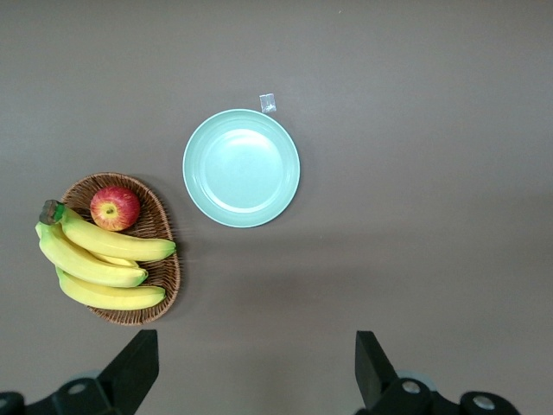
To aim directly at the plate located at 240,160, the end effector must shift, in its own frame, up.
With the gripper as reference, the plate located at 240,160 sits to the left.
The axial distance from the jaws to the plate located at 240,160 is 16.8 inches.
